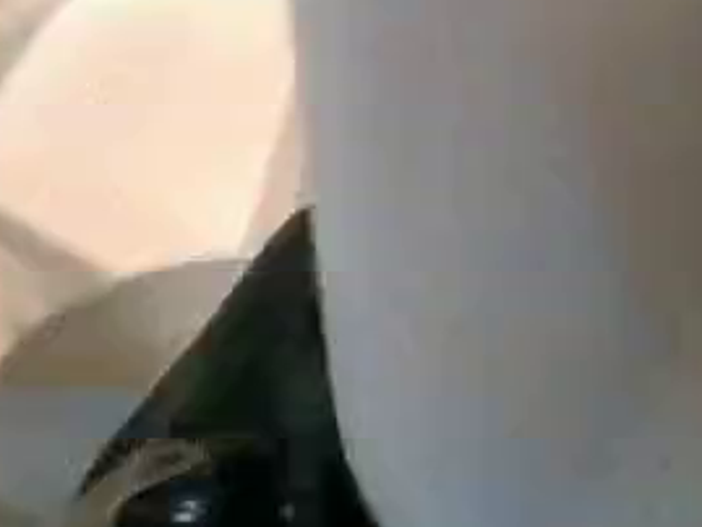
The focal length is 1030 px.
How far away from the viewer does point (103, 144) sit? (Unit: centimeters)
23.9 centimeters
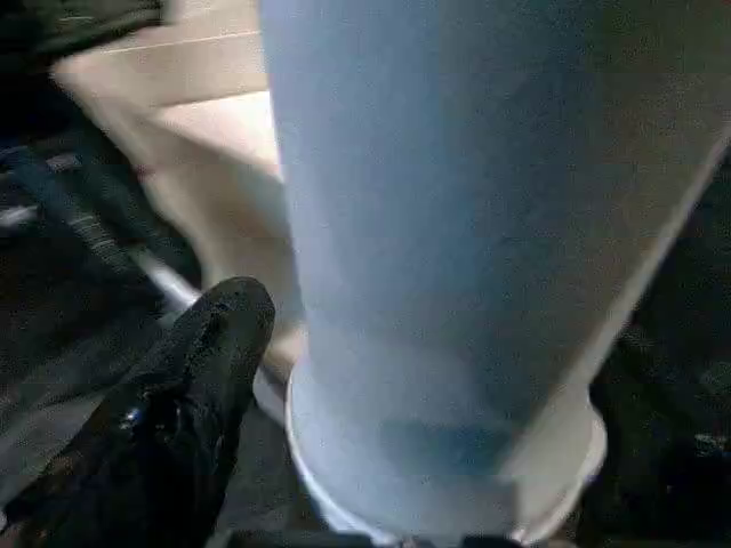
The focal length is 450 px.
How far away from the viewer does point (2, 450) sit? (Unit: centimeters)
13.0 centimeters
